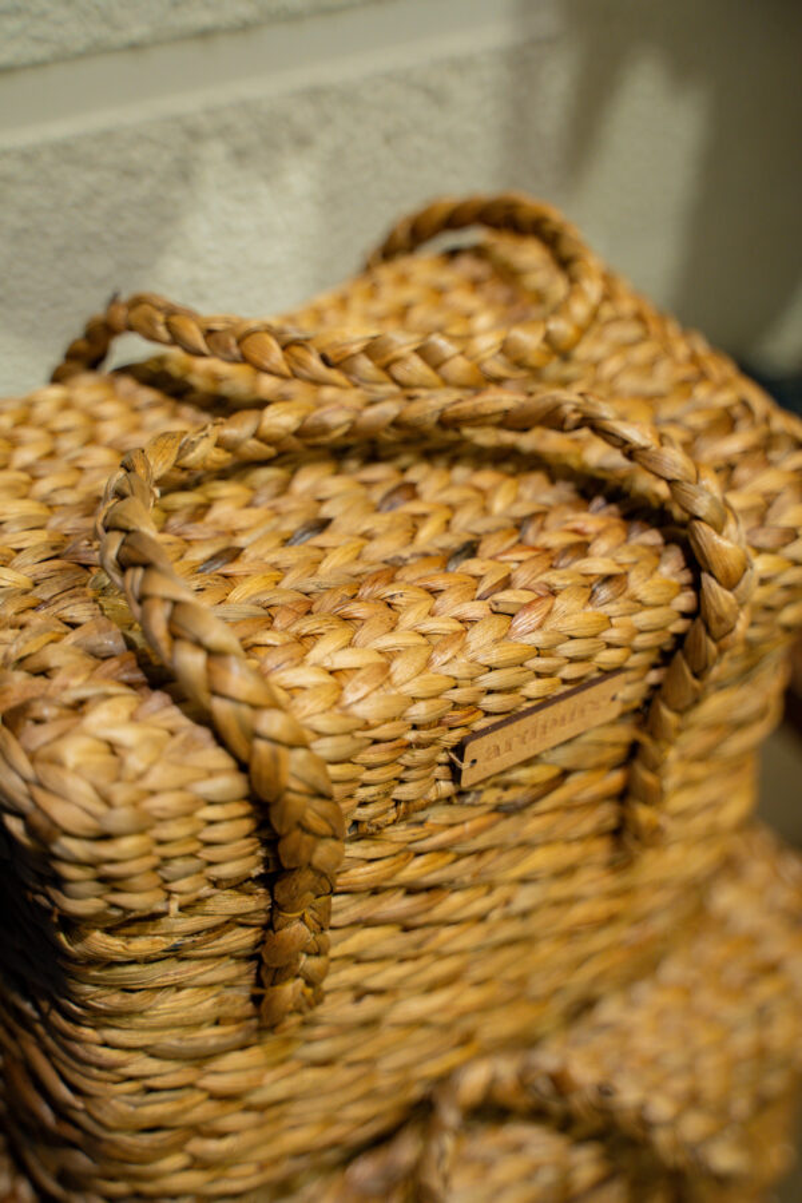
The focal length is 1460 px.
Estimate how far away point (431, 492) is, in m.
0.54
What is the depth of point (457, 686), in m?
0.47
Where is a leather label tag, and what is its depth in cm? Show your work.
Location: (540, 727)
Edge pixels: (461, 767), (626, 677)
Apparent span = sqrt((626 - 461)**2 + (767 - 677)**2) = 188 px
Actual span ~ 6.4 cm
Depth = focal length * actual span / apparent span = 1460 * 6.4 / 188 = 49.7 cm
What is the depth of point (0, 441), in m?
0.55
